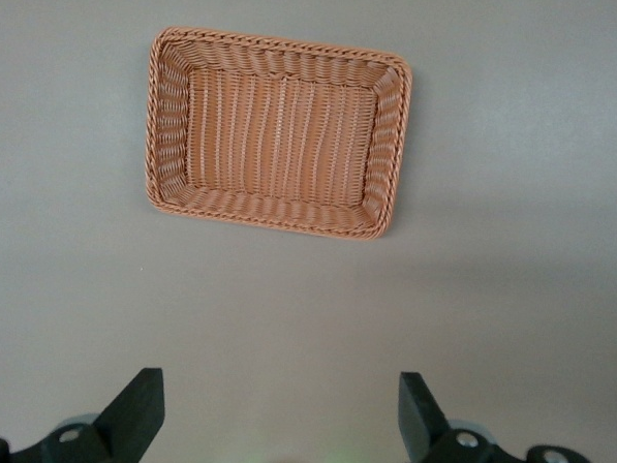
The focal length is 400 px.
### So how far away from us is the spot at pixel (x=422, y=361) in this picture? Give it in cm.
64.6 centimetres

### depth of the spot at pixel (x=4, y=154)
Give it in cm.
62.6 centimetres

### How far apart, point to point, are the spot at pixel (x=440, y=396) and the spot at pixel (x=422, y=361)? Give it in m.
0.071 metres

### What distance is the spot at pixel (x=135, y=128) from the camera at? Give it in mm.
609 millimetres

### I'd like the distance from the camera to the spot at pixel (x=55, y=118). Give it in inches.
24.1 inches

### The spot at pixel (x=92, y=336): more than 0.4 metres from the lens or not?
yes

